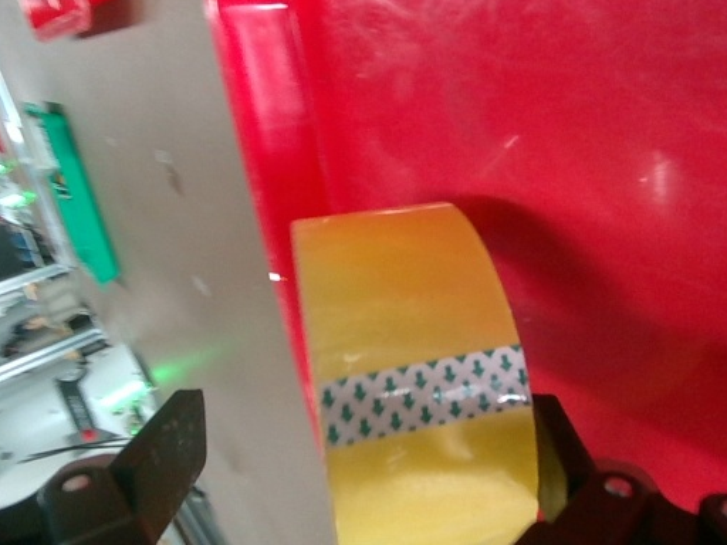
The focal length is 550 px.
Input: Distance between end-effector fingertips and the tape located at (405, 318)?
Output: I estimate 1.8 inches.
